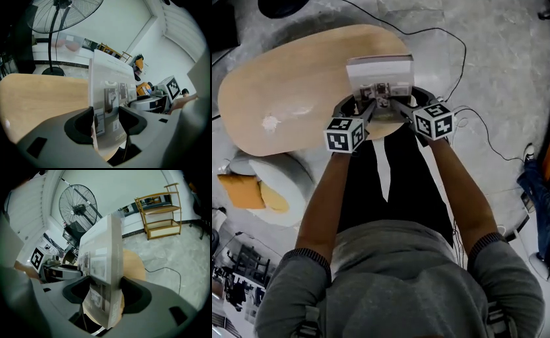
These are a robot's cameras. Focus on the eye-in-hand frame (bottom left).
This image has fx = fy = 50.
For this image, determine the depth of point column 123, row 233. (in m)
Approximately 1.029 m.
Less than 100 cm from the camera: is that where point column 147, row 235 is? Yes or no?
Yes.
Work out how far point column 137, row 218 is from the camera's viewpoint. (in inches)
Looks like 28.7 in.
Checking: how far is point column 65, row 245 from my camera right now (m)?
Looks like 2.589 m.
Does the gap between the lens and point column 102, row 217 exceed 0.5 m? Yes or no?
Yes.
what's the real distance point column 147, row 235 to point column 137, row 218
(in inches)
Estimated: 16.1 in.
